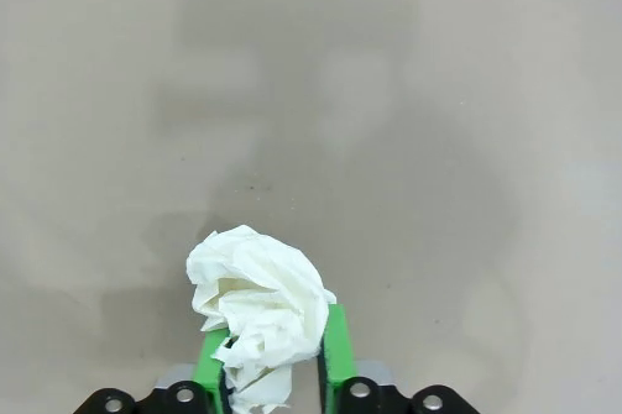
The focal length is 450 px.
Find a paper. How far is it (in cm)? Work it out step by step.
Location: (261, 289)
Endpoints: (235, 229), (291, 372)
Apparent span = sqrt((291 - 235)^2 + (372 - 229)^2) = 154 px
Physical span ≈ 4.5 cm
Depth = focal length * physical span / apparent span = 450 * 4.5 / 154 = 13.1 cm
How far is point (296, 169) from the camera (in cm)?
14.9
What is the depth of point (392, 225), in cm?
15.4
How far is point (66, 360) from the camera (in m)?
0.165
